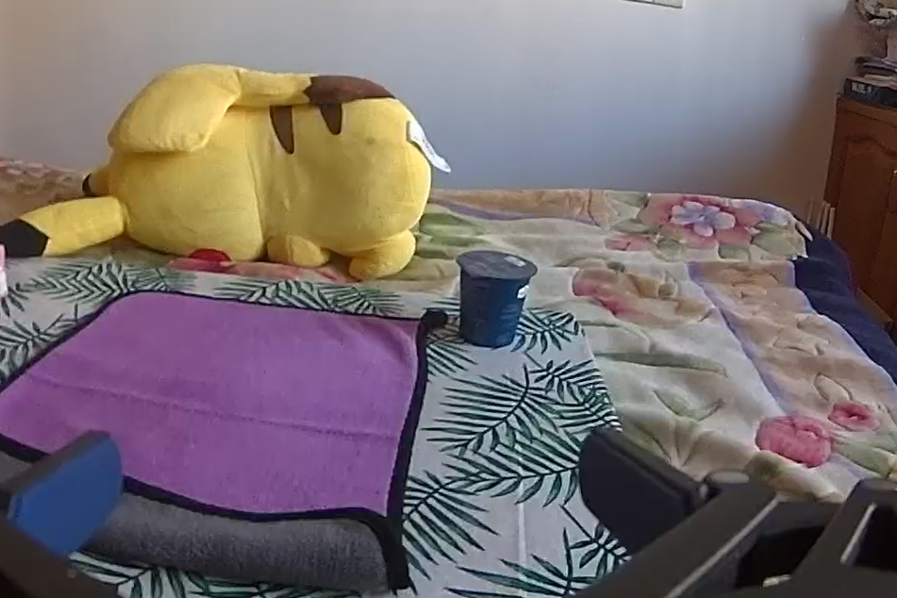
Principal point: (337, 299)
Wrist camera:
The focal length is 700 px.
Locate the yellow plush toy in 3D relative to the camera. Output x, y, z in inches, where the axes are x right, y down, z forward.
Answer:
[-2.5, -4.4, 30.4]
From the gripper camera's point of view, where exactly is the dark blue cup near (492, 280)? Please answer with x, y, z in inches using the axes x right, y down, z forward.
Answer:
[4.5, 0.3, 21.8]
